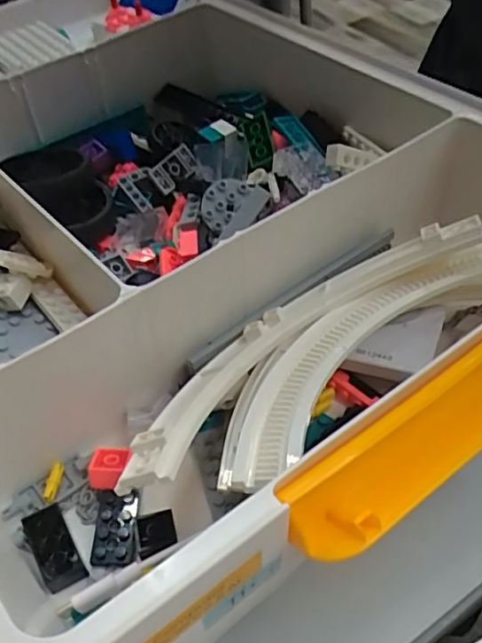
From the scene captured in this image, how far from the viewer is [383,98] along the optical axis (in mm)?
341

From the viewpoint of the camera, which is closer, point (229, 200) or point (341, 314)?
point (341, 314)

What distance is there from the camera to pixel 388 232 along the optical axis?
306 millimetres

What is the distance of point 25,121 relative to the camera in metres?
0.38

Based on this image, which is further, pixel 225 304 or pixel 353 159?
pixel 353 159

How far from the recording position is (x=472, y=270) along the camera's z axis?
262 mm

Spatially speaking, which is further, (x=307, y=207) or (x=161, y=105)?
(x=161, y=105)

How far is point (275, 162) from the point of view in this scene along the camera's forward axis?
0.35m

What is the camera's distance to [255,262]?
0.26 m

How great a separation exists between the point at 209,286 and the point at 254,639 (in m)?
0.14

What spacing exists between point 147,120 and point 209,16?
0.08m

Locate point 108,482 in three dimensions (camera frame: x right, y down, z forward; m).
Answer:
(-0.054, 0.066, 0.227)

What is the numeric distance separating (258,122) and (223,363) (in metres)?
0.18

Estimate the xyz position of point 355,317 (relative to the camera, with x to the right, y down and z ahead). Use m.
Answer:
(0.049, 0.000, 0.253)

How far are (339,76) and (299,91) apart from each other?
0.05 metres

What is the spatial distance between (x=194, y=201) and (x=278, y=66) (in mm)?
119

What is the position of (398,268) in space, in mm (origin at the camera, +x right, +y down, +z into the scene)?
(69, -21, 265)

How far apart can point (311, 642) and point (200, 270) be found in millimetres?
151

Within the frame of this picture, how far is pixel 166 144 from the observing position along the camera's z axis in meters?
0.39

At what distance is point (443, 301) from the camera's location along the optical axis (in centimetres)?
28.2

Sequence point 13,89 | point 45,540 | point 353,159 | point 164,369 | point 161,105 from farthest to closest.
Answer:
1. point 161,105
2. point 13,89
3. point 353,159
4. point 164,369
5. point 45,540

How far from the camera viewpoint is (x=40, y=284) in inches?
11.38

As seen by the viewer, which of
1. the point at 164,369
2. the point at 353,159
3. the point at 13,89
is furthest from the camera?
the point at 13,89
